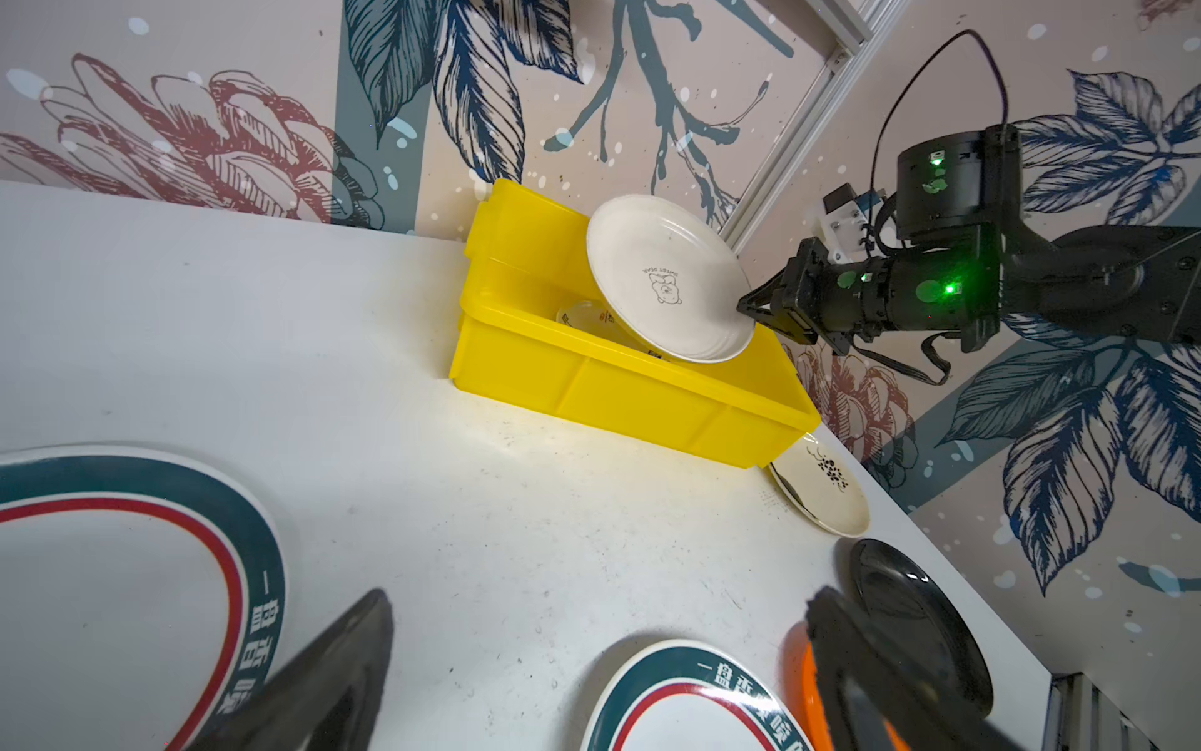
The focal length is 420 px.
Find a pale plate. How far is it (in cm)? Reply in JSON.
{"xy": [669, 275], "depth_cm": 45.1}
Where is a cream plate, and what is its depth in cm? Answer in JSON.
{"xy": [819, 483], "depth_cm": 52.8}
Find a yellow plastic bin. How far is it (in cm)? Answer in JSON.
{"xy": [732, 413], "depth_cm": 41.8}
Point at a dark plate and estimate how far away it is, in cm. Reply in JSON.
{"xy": [907, 603], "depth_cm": 43.7}
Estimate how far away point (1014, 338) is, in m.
0.53
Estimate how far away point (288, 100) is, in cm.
38.5
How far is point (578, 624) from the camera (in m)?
0.28
